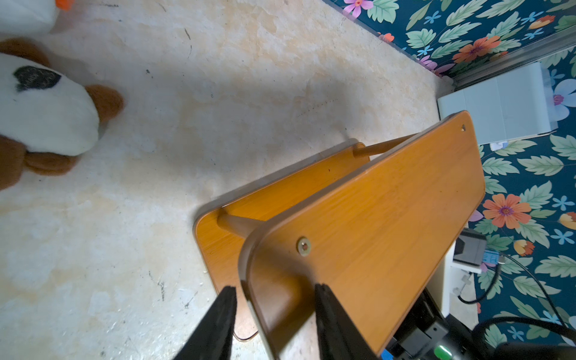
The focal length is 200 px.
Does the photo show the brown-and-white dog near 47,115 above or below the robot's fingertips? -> above
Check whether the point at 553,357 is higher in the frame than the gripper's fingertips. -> no
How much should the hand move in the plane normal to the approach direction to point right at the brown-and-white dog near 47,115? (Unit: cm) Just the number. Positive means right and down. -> (-15.6, -6.5)
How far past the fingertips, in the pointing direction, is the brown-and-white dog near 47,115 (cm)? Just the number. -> 7.7
